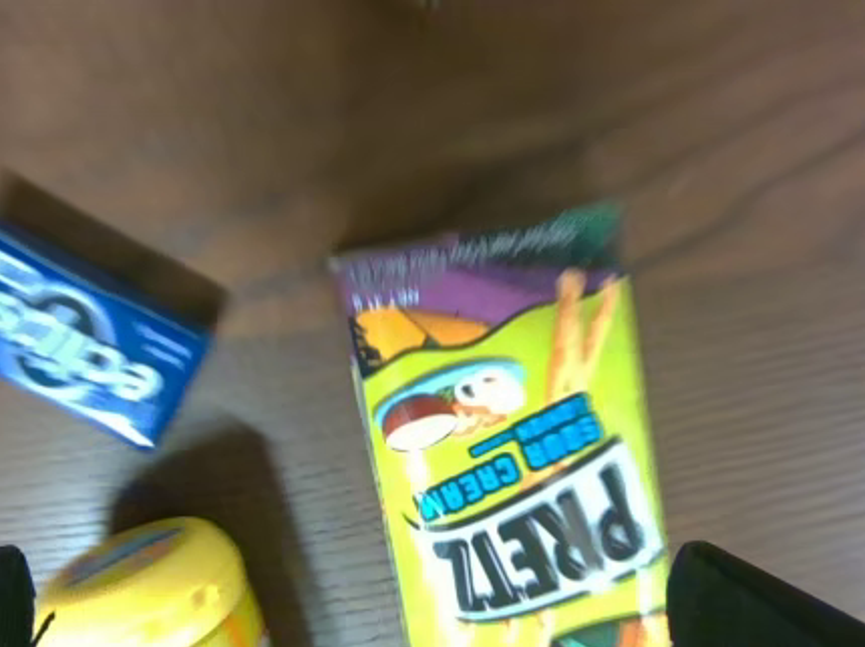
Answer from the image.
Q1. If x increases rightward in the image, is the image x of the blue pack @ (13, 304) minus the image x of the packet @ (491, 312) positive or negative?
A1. negative

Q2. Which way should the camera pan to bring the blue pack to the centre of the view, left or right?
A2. left

